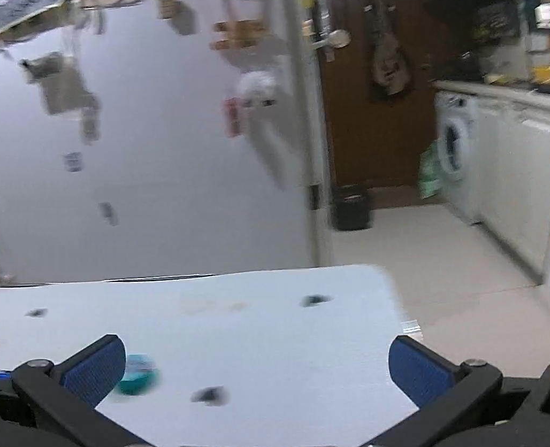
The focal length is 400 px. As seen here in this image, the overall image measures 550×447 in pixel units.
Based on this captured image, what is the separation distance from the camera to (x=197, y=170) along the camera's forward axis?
108.8cm

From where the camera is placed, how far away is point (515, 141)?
5.754 ft

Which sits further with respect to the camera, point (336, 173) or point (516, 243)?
point (336, 173)

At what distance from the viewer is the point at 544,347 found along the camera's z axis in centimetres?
130.2

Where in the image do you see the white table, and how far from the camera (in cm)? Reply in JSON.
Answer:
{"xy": [258, 315], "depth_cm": 49.0}

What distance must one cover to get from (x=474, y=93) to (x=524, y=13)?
73.2 centimetres

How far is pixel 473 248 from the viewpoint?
217.6 cm

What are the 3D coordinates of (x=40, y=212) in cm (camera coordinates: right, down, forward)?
(-77.0, -4.5, 115.7)

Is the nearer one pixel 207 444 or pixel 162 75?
pixel 207 444

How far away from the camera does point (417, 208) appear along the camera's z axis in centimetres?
287.1

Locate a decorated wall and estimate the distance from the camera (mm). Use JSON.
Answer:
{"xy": [130, 96], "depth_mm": 1016}

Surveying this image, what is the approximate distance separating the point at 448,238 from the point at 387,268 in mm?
567

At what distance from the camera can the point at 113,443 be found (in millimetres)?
61

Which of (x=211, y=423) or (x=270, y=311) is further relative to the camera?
(x=270, y=311)

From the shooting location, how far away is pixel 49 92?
1.013m

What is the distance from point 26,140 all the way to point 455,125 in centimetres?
245.5

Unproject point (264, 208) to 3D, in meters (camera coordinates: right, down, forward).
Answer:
(-0.029, -0.043, 1.121)

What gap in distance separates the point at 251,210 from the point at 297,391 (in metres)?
0.797

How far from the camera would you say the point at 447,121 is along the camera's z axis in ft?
8.436
